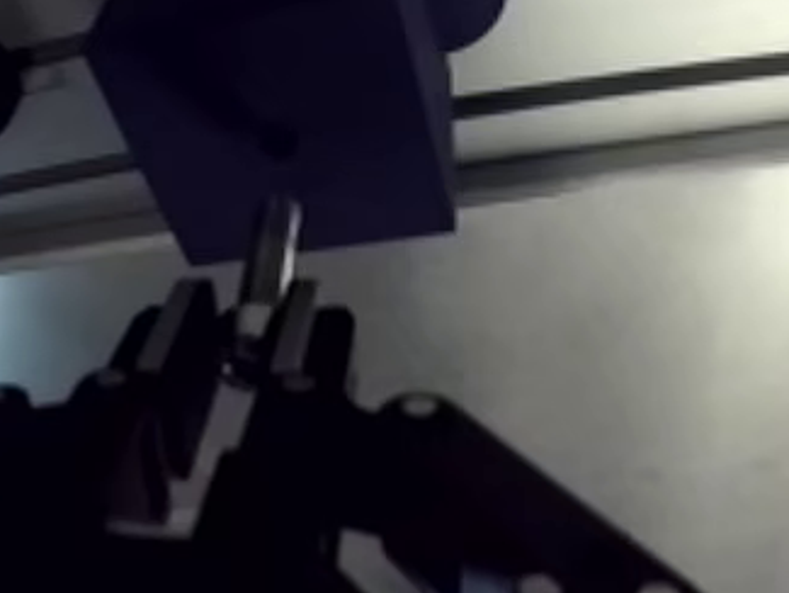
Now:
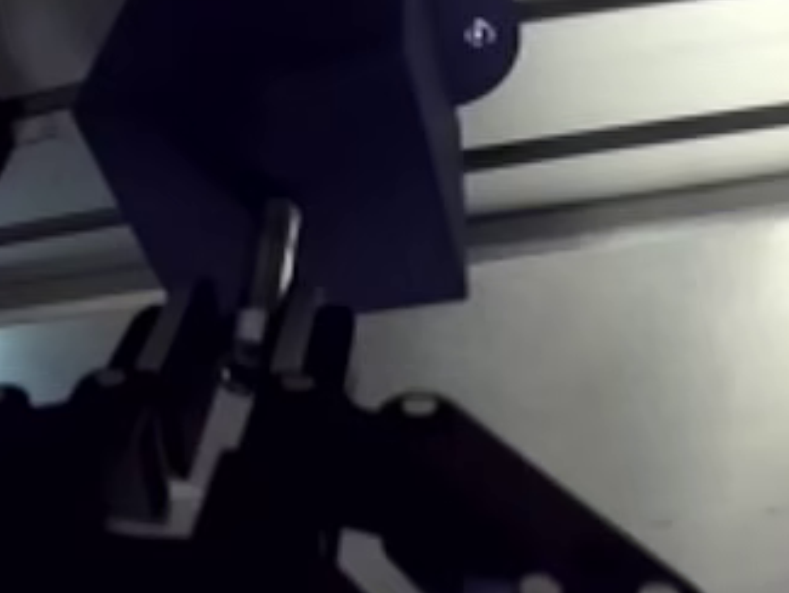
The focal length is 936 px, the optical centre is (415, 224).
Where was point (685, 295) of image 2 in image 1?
[670, 242]
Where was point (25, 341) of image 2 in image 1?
[30, 288]
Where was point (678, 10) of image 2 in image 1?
out of view
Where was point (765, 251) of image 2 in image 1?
[747, 199]
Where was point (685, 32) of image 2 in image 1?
out of view
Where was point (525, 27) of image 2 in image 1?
out of view
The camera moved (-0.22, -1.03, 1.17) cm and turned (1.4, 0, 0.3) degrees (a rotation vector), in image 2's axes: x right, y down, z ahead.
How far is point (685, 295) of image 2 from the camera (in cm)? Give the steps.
In image 1: (670, 242)
Lens distortion: too large to triangulate
Depth ≈ 31.3 cm
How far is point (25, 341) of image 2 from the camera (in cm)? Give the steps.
In image 1: (30, 288)
Lens distortion: too large to triangulate
Depth ≈ 33.8 cm
